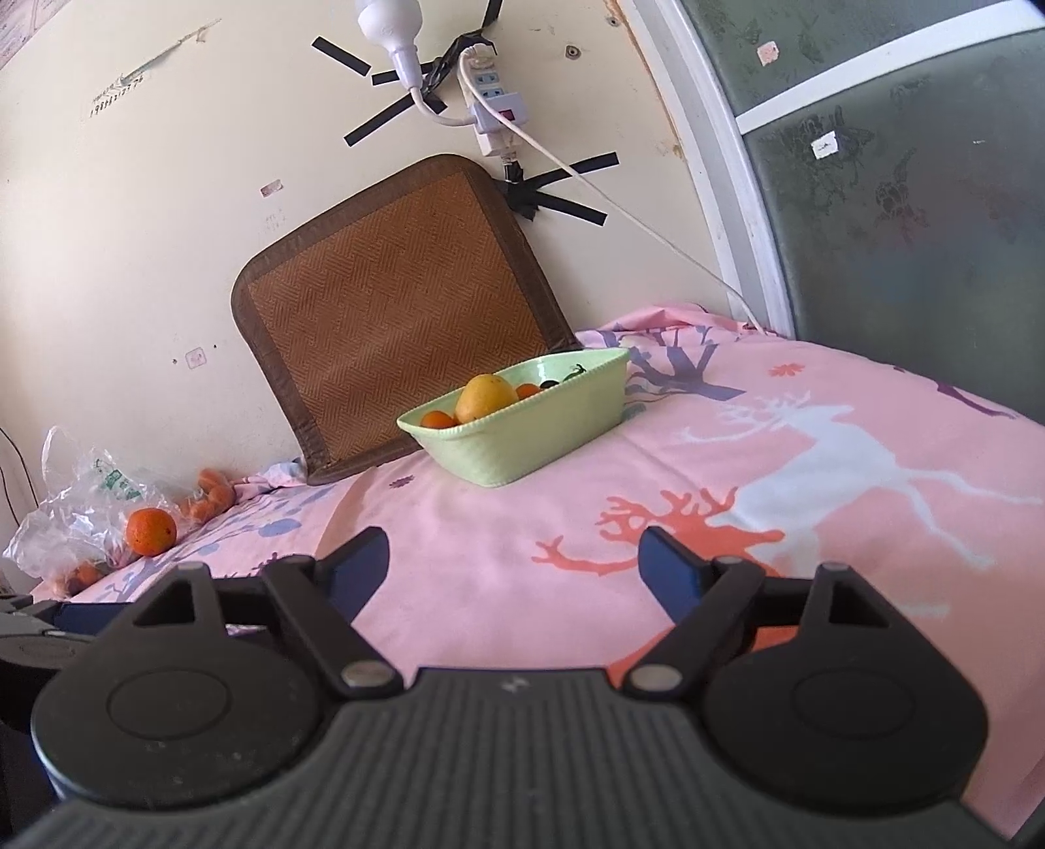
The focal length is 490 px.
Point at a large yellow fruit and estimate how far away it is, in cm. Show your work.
Location: (488, 393)
Edge pixels: (455, 407), (509, 383)
Apparent span = √((509 − 455)² + (407 − 383)²) = 59 px
Actual span ≈ 4.8 cm
Distance from the camera = focal length × actual span / apparent span = 490 × 4.8 / 59 = 39.9 cm
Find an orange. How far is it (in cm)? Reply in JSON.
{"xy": [150, 531], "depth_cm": 46.6}
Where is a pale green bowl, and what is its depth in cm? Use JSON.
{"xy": [498, 449], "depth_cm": 33.2}
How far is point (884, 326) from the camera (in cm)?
38.1
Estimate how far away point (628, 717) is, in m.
0.05
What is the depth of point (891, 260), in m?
0.34
